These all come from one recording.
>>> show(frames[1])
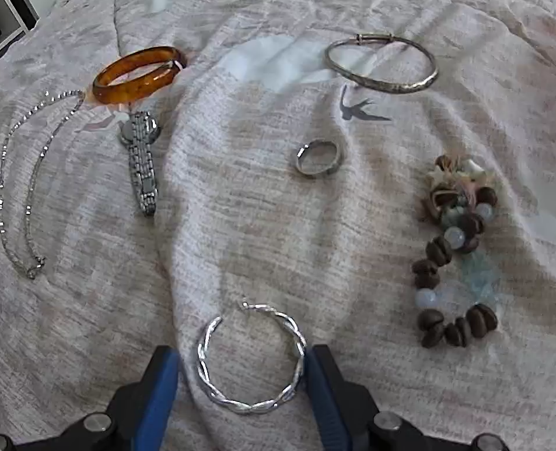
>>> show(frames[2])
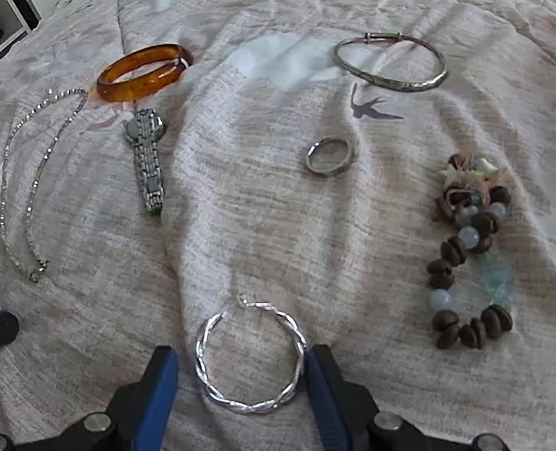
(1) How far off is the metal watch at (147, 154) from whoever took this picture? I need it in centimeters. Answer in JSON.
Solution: {"estimate_cm": 17.7}
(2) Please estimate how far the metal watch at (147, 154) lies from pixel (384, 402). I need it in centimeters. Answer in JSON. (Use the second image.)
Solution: {"estimate_cm": 15.8}
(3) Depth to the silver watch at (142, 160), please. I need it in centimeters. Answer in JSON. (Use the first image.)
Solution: {"estimate_cm": 17.9}
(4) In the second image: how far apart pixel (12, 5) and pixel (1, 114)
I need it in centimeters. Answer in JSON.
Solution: {"estimate_cm": 105.9}
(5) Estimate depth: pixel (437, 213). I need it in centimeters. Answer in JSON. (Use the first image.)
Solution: {"estimate_cm": 12.9}
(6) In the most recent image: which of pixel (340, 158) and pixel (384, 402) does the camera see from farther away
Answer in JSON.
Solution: {"estimate": "pixel (340, 158)"}
